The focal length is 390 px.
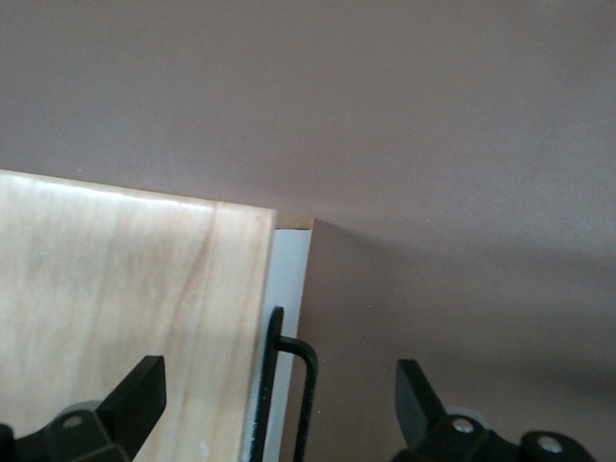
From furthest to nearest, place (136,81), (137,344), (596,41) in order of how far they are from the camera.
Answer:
(136,81)
(596,41)
(137,344)

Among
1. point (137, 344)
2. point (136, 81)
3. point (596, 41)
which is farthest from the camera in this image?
point (136, 81)

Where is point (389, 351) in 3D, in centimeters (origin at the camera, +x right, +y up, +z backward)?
(8.5, -12.5, -40.7)

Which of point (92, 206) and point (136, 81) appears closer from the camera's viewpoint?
point (92, 206)

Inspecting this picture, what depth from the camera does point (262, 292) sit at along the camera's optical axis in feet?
0.702

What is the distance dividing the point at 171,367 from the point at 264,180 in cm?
24.7

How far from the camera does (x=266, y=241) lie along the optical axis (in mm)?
212

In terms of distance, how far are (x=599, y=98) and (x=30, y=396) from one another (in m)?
0.529

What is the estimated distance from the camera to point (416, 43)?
0.407 m

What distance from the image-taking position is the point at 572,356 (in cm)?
38.5

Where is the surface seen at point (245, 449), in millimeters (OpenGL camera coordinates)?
(-35, -124, -220)

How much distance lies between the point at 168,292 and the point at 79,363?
7.0 centimetres

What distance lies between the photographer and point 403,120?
40.8 cm

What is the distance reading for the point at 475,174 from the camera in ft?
1.309

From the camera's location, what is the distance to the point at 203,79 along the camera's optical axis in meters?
0.436

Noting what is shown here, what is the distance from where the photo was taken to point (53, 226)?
0.745 feet

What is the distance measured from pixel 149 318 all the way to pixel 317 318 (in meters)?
0.226

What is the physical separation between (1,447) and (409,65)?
42.6 centimetres

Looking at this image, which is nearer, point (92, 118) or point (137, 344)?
point (137, 344)

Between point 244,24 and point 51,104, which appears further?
point 51,104

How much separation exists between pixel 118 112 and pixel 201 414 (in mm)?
369

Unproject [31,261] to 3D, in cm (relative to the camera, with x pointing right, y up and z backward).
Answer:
(-16.3, -1.8, -22.9)

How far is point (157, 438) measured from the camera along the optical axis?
0.721ft
